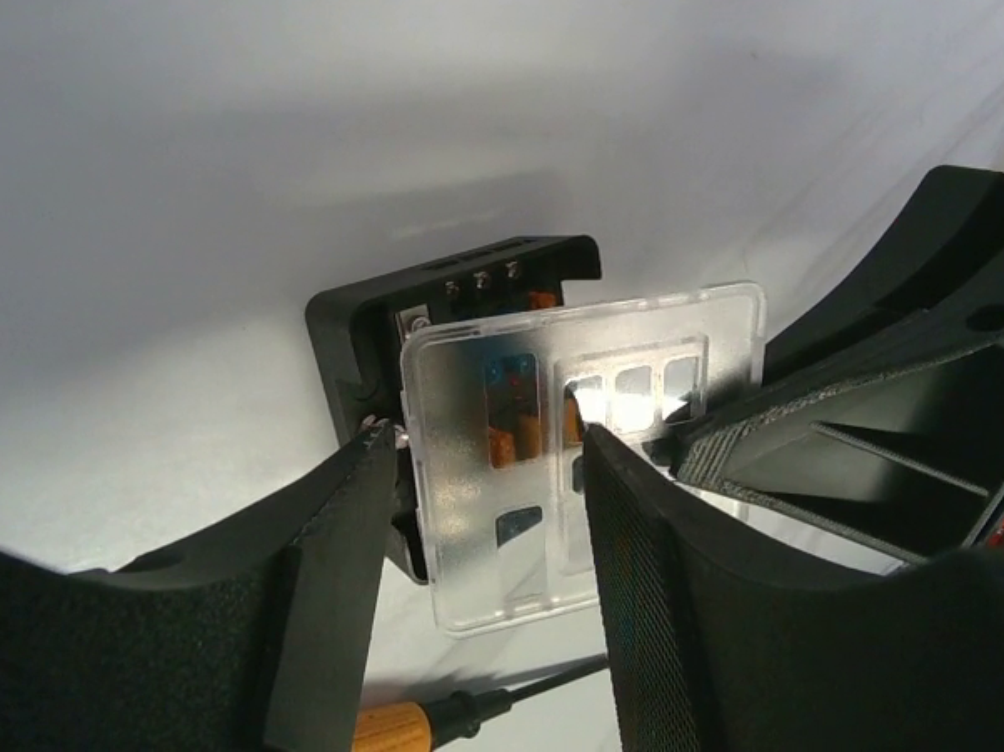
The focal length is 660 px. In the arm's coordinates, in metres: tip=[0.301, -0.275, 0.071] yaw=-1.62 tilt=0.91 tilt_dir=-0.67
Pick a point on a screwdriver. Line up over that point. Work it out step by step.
Screwdriver: pixel (409, 726)
Where the gripper would land: (461, 433)
Offset right in the image ~ 0.011 m, ignoring height (the point only appears left of the landing spot because of the viewpoint)
Offset up in the image ~ -0.116 m
Image right, in the arm's axes = (cos(yaw), sin(yaw)) = (cos(-1.62), sin(-1.62)) = (-0.049, -0.999)
Image up, in the arm's axes = (-sin(yaw), cos(yaw)) = (0.999, -0.049)
Move = offset right * image right + offset up * image up = 0.011 * (-0.049, -0.999) + (-0.116) * (0.999, -0.049) = (-0.116, -0.005) m
Goal = tip + move = (0.301, -0.275) + (-0.116, -0.005) = (0.185, -0.280) m
Length of the move = sqrt((-0.116)**2 + (-0.005)**2) = 0.116 m
Lined up to begin with (within 0.02 m)? 0.116 >= 0.02, so no
